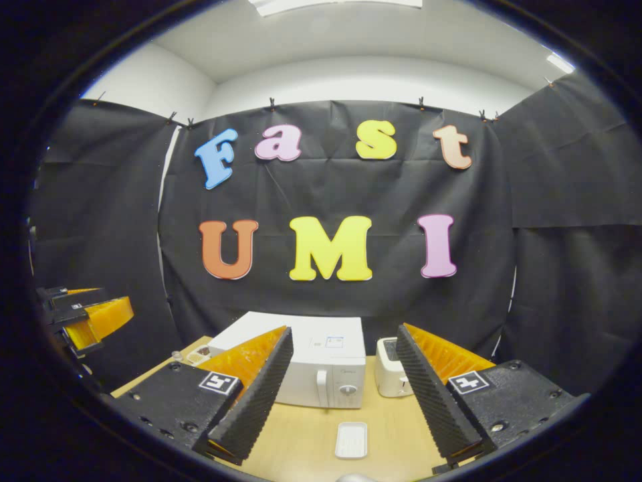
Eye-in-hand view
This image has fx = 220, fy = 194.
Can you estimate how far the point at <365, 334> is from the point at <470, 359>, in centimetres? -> 90.4 cm
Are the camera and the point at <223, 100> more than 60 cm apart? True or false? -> true
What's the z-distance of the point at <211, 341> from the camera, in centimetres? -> 48.3 cm
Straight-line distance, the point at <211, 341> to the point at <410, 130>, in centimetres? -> 126.0 cm
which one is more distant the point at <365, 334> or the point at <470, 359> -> the point at <365, 334>
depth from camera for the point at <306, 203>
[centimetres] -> 93.9 cm
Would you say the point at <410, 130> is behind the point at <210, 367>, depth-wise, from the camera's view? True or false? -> true
